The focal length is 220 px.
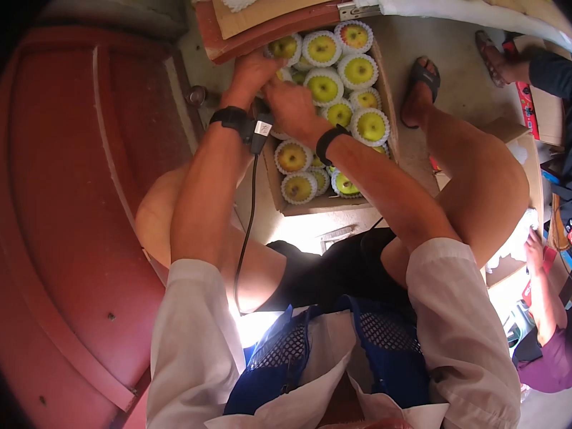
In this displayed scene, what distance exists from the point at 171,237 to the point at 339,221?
56.2 centimetres

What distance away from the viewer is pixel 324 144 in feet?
1.100

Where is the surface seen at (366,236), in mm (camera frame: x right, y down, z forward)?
(171, 47, 447)

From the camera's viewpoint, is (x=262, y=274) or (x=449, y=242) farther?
(x=262, y=274)

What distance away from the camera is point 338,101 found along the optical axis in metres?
0.401

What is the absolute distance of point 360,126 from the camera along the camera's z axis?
38.5 centimetres

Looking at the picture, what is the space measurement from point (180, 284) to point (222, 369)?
10.4 cm

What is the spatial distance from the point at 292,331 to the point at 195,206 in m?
0.201

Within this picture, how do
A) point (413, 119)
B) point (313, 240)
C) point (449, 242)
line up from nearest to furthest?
point (449, 242) → point (413, 119) → point (313, 240)

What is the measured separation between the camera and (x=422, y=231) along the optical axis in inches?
8.58

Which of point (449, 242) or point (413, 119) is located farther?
point (413, 119)

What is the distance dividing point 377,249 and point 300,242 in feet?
1.197

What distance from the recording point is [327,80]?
1.196ft

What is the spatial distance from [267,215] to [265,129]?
0.479 meters

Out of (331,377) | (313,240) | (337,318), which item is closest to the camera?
(331,377)

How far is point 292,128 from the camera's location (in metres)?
0.366

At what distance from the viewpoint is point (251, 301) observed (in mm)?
387

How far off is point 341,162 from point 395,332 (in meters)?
0.251

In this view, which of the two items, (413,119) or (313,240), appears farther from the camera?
(313,240)

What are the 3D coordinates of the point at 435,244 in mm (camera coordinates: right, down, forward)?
(164, 32, 200)

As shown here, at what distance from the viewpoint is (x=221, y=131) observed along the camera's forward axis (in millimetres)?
281

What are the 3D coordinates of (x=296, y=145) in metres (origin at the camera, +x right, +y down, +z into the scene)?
(0.023, -0.152, 0.463)

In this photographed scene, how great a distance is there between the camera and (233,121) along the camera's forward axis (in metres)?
0.290
